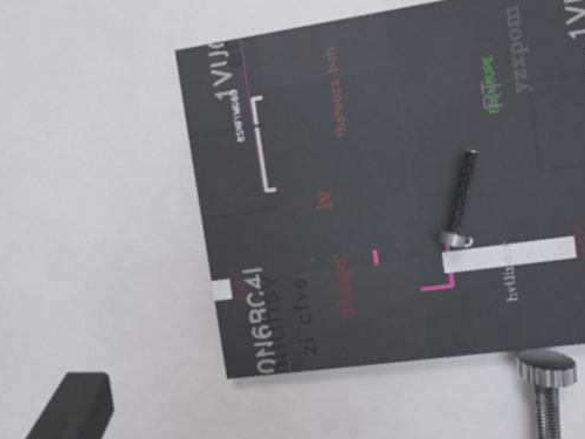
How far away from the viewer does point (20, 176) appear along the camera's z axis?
0.229 meters

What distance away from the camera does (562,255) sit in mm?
204

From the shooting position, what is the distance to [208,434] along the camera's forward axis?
0.785ft

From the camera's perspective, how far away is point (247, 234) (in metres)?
0.212

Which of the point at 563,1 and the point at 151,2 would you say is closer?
the point at 563,1

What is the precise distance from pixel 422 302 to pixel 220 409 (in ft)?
0.396

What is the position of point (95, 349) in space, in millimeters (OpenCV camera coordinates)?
(-108, 71, 238)

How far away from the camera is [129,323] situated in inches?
9.24

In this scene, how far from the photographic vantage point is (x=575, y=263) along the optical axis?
0.204 m

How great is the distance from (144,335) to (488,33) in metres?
0.225

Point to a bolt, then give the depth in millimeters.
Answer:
(548, 381), 202 millimeters

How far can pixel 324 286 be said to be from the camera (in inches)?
8.36

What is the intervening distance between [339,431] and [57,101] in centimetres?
22.8

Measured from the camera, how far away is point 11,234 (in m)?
0.233

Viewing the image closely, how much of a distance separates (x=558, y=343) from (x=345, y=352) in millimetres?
97

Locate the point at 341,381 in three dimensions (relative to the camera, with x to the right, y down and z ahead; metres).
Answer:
(0.025, 0.083, 0.231)

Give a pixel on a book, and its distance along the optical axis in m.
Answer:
[382,163], 0.204 m
